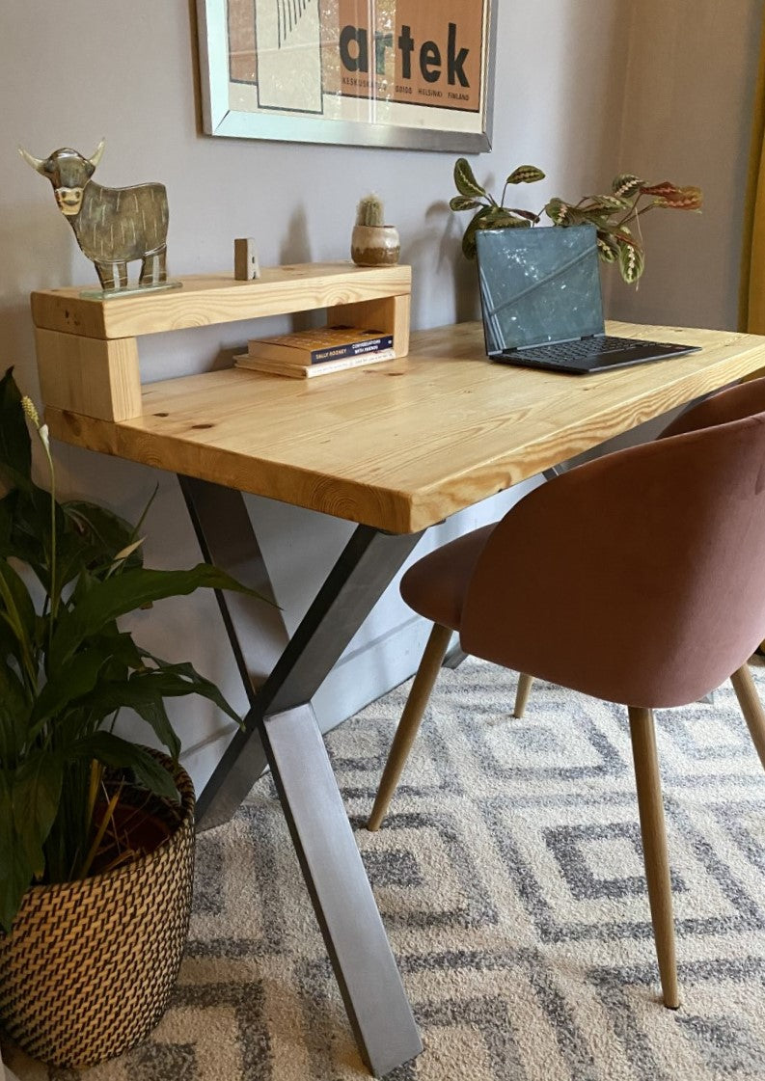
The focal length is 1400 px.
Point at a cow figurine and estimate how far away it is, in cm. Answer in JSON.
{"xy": [109, 217], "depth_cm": 177.4}
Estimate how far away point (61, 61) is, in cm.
180.0
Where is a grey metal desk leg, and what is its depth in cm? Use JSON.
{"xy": [306, 755], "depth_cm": 187.6}
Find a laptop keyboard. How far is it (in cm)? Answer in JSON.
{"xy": [577, 348], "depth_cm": 229.6}
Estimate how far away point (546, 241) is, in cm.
236.6
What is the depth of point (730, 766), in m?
2.47
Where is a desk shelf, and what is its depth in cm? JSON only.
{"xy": [116, 324], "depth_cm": 172.4}
